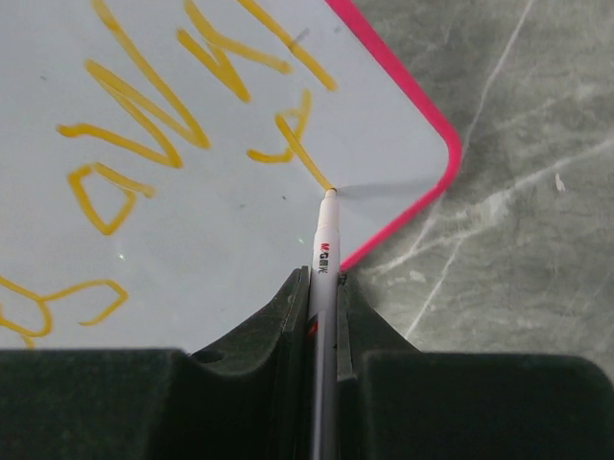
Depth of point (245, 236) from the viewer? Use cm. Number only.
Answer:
20.6
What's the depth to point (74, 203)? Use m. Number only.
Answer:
0.201
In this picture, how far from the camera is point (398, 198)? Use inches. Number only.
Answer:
7.6
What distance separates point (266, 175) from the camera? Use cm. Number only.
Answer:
19.1
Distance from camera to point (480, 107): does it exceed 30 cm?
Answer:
No.
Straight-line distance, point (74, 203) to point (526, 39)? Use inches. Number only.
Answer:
9.1
